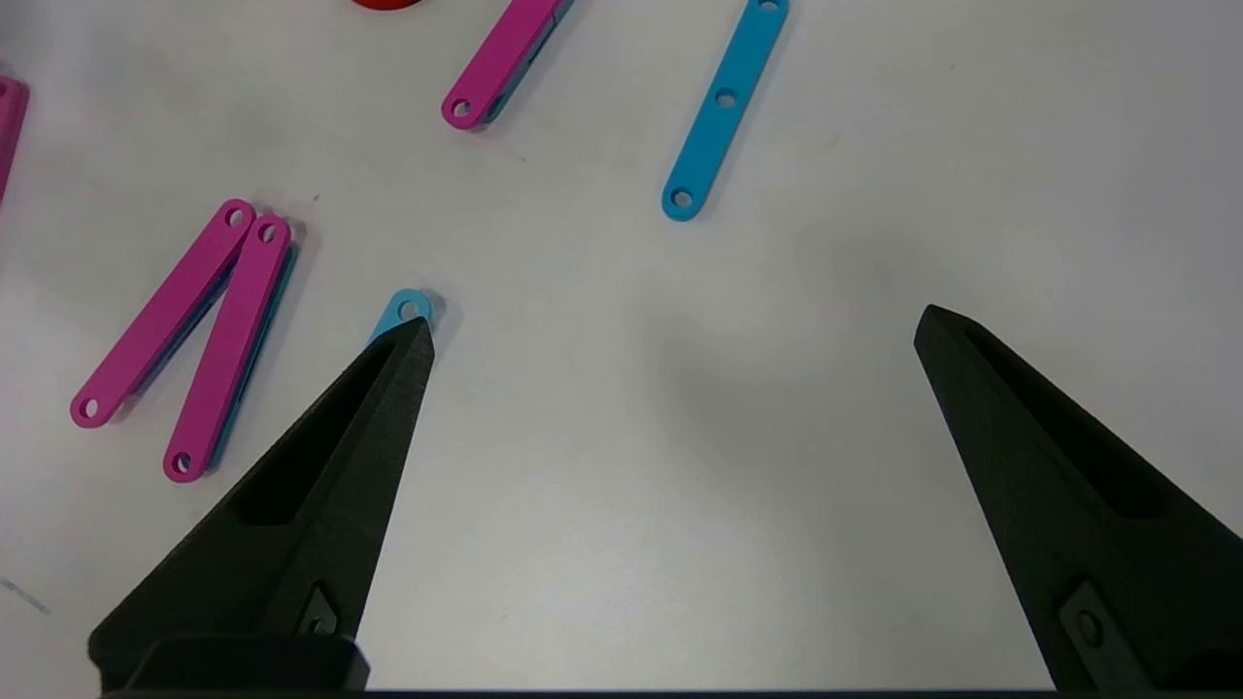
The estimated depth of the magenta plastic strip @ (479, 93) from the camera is 291 mm.
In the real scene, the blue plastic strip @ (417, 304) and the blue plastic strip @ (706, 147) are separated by 146 mm, point to point.
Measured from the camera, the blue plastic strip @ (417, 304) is 281 mm away.
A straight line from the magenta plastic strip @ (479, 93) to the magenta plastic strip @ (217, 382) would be 179 mm long.
